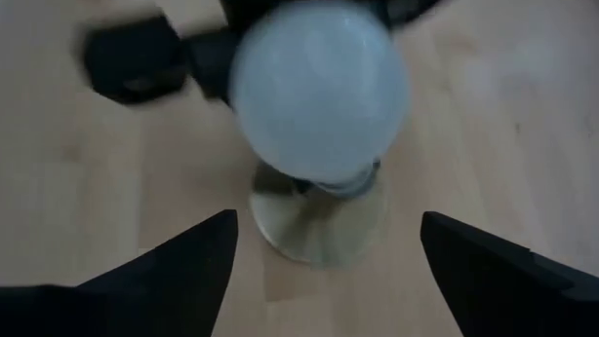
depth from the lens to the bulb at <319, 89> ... 9.7 centimeters
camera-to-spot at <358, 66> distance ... 9.5 centimeters
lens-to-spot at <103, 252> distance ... 20.9 centimeters
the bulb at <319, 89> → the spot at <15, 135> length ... 25.7 centimeters
